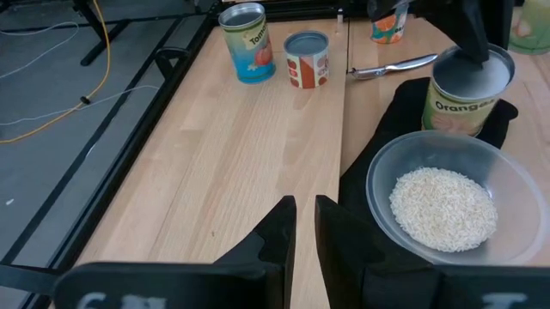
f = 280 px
Q: What depth does the camera see the spot at column 370, row 45 at? Tell me briefly.
A: 21.4 inches from the camera.
Q: At what distance from the camera does the utensil @ column 391, row 67 appear? Answer in a sentence.
A: The camera is 18.7 inches from the utensil @ column 391, row 67.
Q: The spot at column 274, row 185 nearer to the lens than the spot at column 351, row 29?
A: Yes
Q: Which of the spot at column 76, row 89 and the spot at column 202, row 174 is the camera farther from? Answer in a sentence.
A: The more distant is the spot at column 76, row 89.
Q: How far is the spot at column 25, row 39 from where the picture was taken? Tell me briefly.
A: Somewhere near 129.3 inches.
Q: Estimate the real-world distance between the spot at column 351, row 29 and the utensil @ column 391, row 67. Answer in a sentence.
A: My estimate is 6.5 inches.
